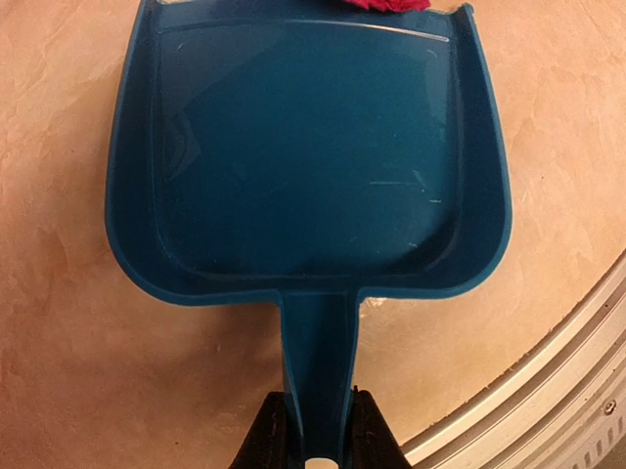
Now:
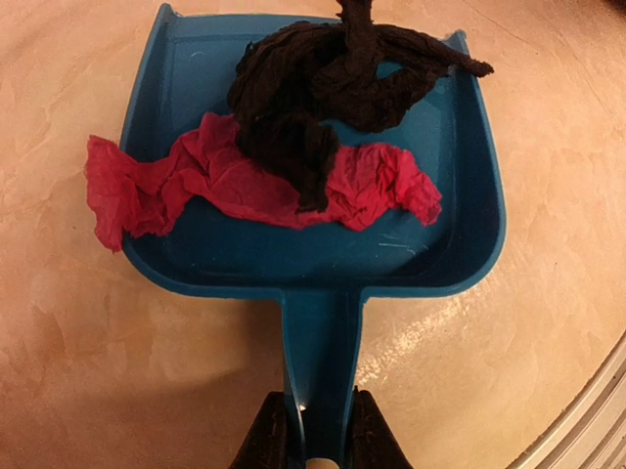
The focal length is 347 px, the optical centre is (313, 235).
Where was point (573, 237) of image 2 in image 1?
[562, 154]
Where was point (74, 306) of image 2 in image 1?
[75, 222]
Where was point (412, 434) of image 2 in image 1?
[392, 337]
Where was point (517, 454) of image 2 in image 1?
[502, 370]
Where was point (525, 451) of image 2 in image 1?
[511, 368]
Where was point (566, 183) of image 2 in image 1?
[555, 100]
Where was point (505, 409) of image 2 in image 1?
[488, 321]
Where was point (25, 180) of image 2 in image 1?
[26, 116]
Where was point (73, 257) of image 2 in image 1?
[73, 177]
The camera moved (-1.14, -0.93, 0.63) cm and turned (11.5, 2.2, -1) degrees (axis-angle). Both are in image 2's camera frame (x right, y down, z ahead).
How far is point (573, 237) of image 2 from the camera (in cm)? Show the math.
Same point in image 1: (562, 154)
Lens distortion: too large to triangulate
Depth ≈ 12.5 cm
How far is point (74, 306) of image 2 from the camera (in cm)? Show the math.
Same point in image 1: (75, 222)
Lens distortion: too large to triangulate
Depth ≈ 9.7 cm
